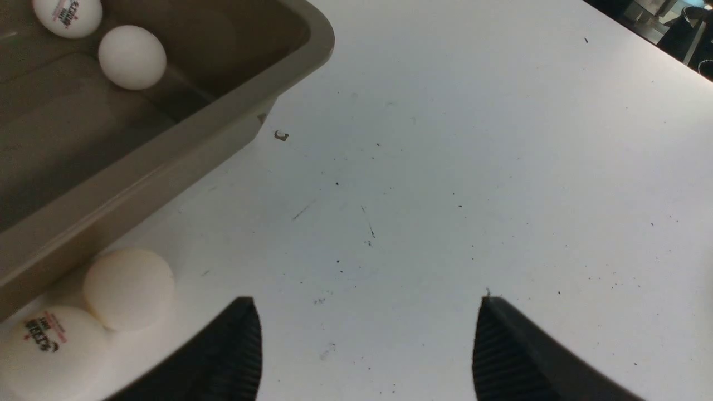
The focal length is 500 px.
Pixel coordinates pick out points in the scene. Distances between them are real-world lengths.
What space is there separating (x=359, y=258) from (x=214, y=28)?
0.179 m

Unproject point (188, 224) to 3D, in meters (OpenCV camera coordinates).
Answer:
(-0.100, 0.010, 0.297)

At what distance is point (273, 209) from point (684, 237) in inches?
13.19

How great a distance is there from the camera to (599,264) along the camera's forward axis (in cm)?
36.9

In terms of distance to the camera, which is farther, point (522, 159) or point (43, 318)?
point (522, 159)

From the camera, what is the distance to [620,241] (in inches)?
15.31

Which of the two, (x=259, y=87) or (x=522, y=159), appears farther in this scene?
(x=522, y=159)

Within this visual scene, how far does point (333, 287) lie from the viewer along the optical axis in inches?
11.77

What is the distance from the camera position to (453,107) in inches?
16.88

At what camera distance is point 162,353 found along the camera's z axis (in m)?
0.251

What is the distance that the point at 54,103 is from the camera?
1.050 feet

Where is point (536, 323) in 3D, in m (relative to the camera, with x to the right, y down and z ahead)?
(0.114, 0.075, 0.324)

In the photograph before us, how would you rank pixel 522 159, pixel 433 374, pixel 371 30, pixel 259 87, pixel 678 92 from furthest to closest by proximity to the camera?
1. pixel 678 92
2. pixel 371 30
3. pixel 522 159
4. pixel 433 374
5. pixel 259 87

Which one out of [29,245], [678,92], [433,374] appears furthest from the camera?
[678,92]

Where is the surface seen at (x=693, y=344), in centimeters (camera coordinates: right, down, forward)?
(23.2, 9.6, 35.0)

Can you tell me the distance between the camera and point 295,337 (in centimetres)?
27.4

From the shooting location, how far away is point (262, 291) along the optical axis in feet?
0.934

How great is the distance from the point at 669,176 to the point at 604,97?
0.330ft

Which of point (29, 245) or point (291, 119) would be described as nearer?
point (29, 245)

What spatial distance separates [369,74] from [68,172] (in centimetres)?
23.8

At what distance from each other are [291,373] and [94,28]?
0.879 ft

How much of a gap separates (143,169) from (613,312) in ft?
1.017

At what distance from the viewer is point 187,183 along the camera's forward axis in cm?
29.7
